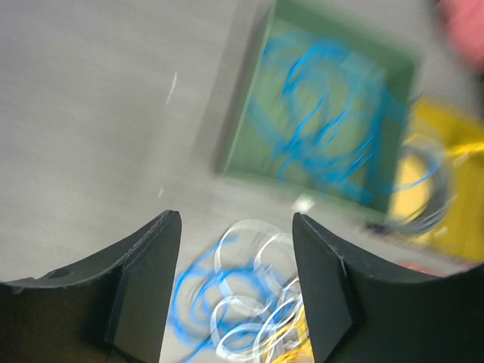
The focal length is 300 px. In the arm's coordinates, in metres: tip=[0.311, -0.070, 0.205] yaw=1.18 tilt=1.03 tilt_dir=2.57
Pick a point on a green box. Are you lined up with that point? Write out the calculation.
Green box: pixel (247, 160)
Going straight down, the gripper lands at: (190, 219)
Gap right in the picture ≈ 0.062 m
Gap up in the picture ≈ 0.067 m
Picture right, in the arm's axes = (cos(yaw), sin(yaw)) = (cos(1.18), sin(1.18)) = (0.381, 0.925)
Picture up, in the arm's axes = (-sin(yaw), cos(yaw)) = (-0.925, 0.381)
Move = gap right × picture right + gap up × picture up = 0.062 × (0.381, 0.925) + 0.067 × (-0.925, 0.381) = (-0.038, 0.083) m
New position = tip + move = (0.311, -0.070) + (-0.038, 0.083) = (0.273, 0.013) m
Length of the move = √((-0.038)² + 0.083²) = 0.091 m
Lined up (within 0.02 m)? 0.091 ≥ 0.02, so no
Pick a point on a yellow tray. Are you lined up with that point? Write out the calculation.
Yellow tray: pixel (457, 237)
Going straight down, the gripper lands at: (190, 219)
Gap right in the picture ≈ 0.368 m
Gap up in the picture ≈ -0.026 m
Picture right, in the arm's axes = (cos(yaw), sin(yaw)) = (cos(1.18), sin(1.18)) = (0.381, 0.925)
Picture up, in the arm's axes = (-sin(yaw), cos(yaw)) = (-0.925, 0.381)
Move = gap right × picture right + gap up × picture up = 0.368 × (0.381, 0.925) + (-0.026) × (-0.925, 0.381) = (0.164, 0.330) m
New position = tip + move = (0.311, -0.070) + (0.164, 0.330) = (0.475, 0.260) m
Length of the move = √(0.164² + 0.330²) = 0.369 m
Lined up (within 0.02 m)? 0.369 ≥ 0.02, so no
